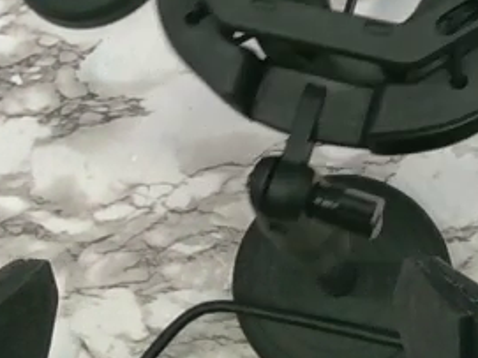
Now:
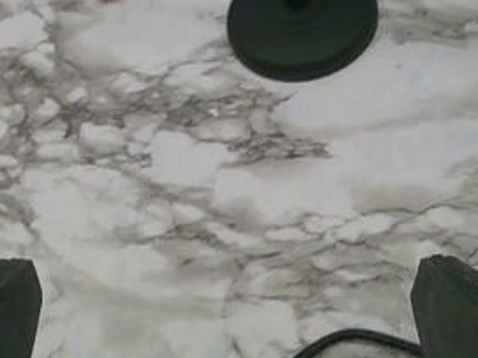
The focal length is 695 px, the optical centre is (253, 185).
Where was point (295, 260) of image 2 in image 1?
[128, 240]
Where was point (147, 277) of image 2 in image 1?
out of view
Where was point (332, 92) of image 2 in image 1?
[139, 33]
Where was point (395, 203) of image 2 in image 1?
[223, 157]
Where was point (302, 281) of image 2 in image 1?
[139, 262]
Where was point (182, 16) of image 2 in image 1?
out of view
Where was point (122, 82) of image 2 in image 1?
out of view
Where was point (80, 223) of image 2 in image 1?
out of view
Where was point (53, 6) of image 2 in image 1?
out of view
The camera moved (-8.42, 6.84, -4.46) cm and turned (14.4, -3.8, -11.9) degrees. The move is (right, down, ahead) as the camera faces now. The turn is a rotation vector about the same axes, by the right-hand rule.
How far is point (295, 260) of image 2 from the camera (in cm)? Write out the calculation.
In image 1: (128, 240)
Lens distortion: small
With the camera's turn undone = (128, 240) rotated by (-14.4, 3.8, 11.9) degrees = (143, 396)
Parallax in x = 143 − 295 = -152 px
Pixels from centre = 143 − 253 = -110 px
Depth = (focal length × move right − pixels from centre × move ahead) / parallax = (695 × (-8.42) − (-110) × (-4.46)) / (-152) = (-5851.9 − 490.6) / (-152) = -6342.5 / (-152) = 41.7 cm
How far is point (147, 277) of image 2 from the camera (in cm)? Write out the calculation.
In image 1: out of view, so can't triangulate
Estimated depth ≈ 43.3 cm
